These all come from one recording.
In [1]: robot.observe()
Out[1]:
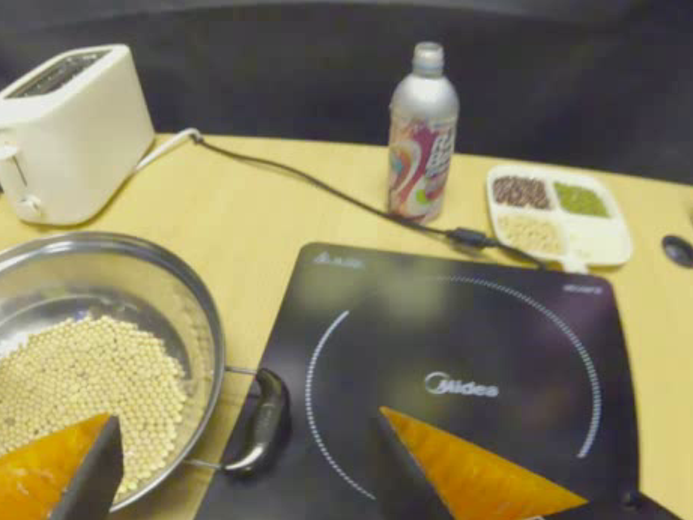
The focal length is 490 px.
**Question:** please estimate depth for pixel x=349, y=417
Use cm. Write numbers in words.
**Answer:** twenty-nine centimetres

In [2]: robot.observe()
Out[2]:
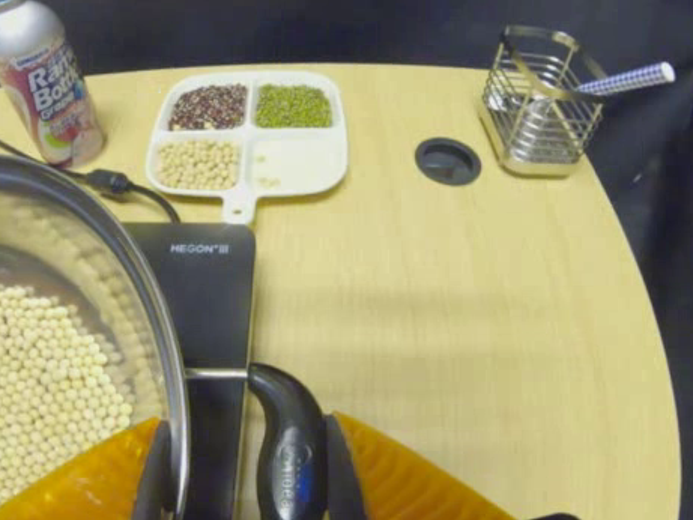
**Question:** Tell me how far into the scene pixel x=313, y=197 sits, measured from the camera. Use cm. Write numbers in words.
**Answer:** thirty-four centimetres

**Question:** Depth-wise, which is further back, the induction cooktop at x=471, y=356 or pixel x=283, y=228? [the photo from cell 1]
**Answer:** pixel x=283, y=228

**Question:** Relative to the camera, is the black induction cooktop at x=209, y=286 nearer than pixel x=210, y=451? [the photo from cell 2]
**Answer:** nope

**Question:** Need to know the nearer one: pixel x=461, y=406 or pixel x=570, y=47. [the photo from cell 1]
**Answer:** pixel x=461, y=406

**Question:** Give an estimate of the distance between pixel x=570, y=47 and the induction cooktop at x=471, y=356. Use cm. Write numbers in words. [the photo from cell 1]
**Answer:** fifty-two centimetres

